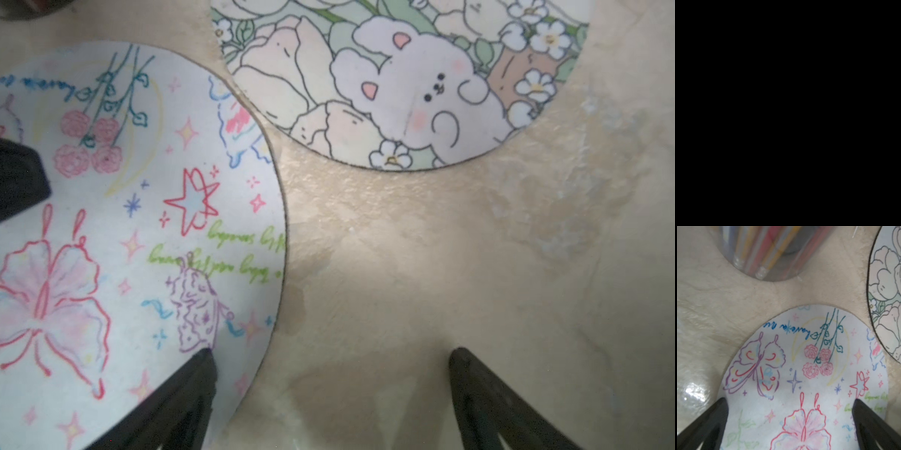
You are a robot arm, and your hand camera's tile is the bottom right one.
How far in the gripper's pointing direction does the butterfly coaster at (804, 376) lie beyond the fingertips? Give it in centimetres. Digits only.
2.1

